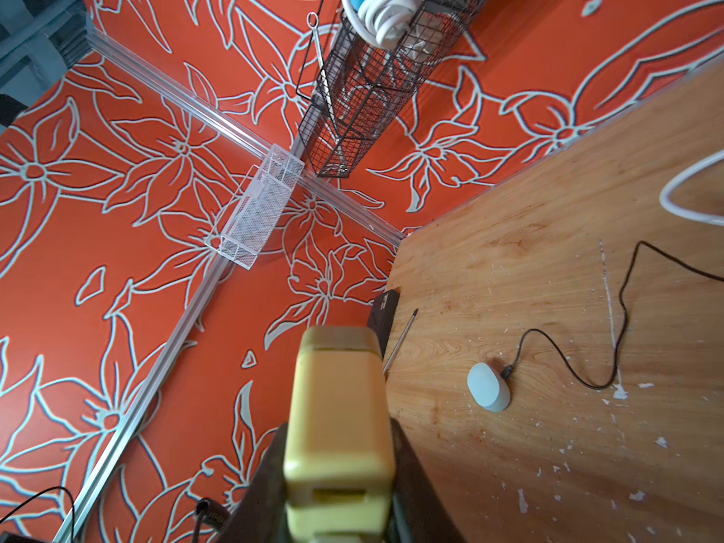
Looking from the camera, how much further away is pixel (644,21) than pixel (602,403)? [millimetres]
That's about 80 mm.
What's the camera's distance to pixel (594,107)? [millimetres]
The camera is 484 mm from pixel (594,107).
how far away is pixel (594,107) from pixel (602,403)
[millimetres]
I get 409 mm.
